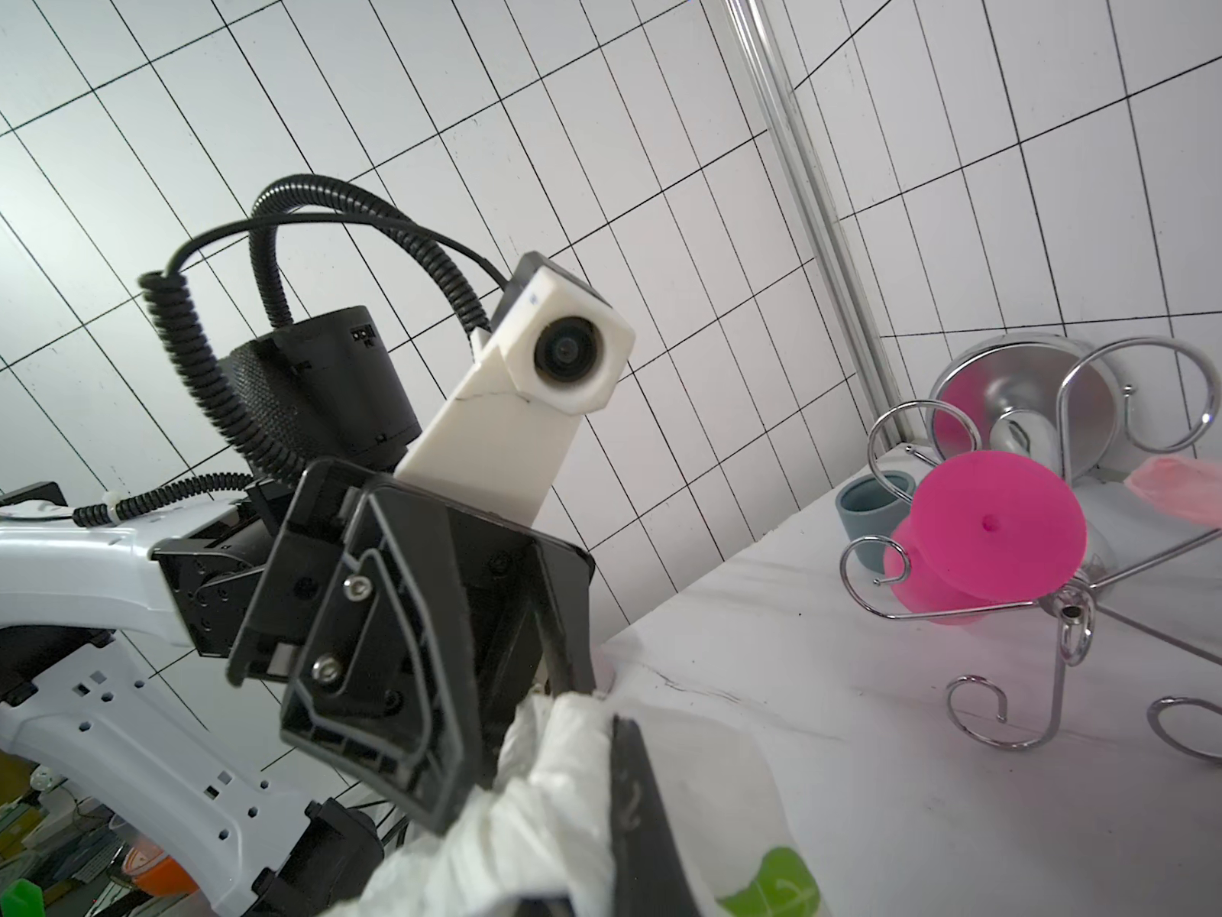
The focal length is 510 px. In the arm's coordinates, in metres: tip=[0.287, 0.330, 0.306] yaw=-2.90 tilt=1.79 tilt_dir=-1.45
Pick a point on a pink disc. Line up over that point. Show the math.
Pink disc: pixel (997, 520)
Where the gripper would land: below the image
Error right in the image ≈ 0.177 m
Error up in the image ≈ 0.183 m
Image right, in the arm's axes = (cos(yaw), sin(yaw)) = (cos(-2.90), sin(-2.90)) = (-0.971, -0.239)
Image up, in the arm's axes = (-sin(yaw), cos(yaw)) = (0.239, -0.971)
Move = error right × image right + error up × image up = 0.177 × (-0.971, -0.239) + 0.183 × (0.239, -0.971) = (-0.128, -0.220) m
Goal = tip + move = (0.287, 0.330) + (-0.128, -0.220) = (0.159, 0.110) m
Length of the move = √((-0.128)² + (-0.220)²) = 0.255 m
Already lined up (within 0.02 m)? 0.255 ≥ 0.02, so no
